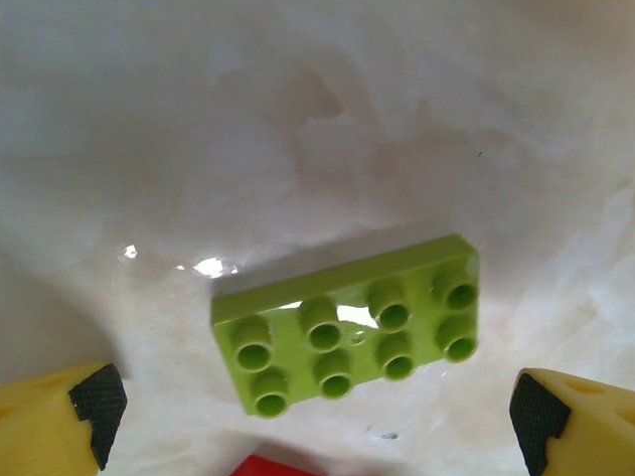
pixel (480, 248) camera distance	10.3 centimeters
pixel (39, 192) distance from lens	7.5 centimeters
which farther pixel (407, 349) or pixel (583, 428)	pixel (407, 349)
